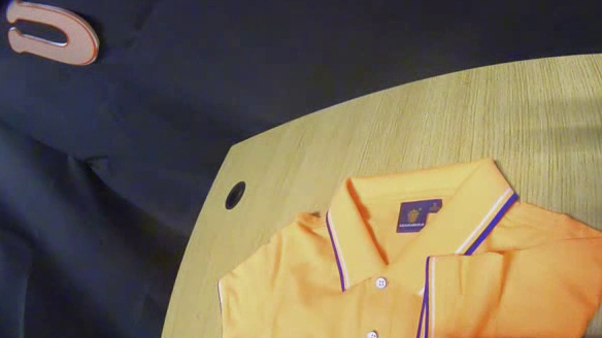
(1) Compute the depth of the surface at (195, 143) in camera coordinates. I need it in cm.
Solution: 72.0
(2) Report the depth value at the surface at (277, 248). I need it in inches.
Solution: 14.3
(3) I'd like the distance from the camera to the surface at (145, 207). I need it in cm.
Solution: 85.4
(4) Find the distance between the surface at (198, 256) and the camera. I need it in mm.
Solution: 559
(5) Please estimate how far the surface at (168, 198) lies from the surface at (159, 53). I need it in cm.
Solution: 51.2
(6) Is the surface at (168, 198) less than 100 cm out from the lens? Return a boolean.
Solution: True
